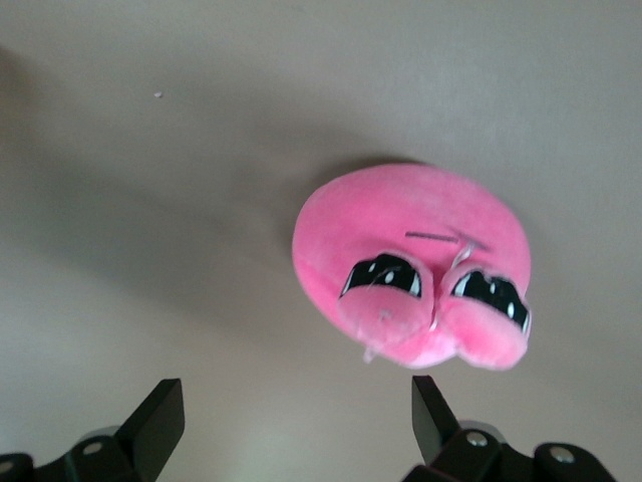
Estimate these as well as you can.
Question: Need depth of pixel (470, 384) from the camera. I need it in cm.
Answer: About 42 centimetres.

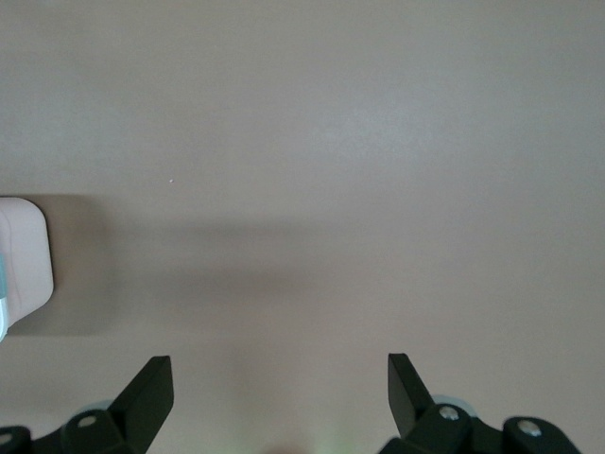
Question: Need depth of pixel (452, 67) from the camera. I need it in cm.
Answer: About 56 centimetres.

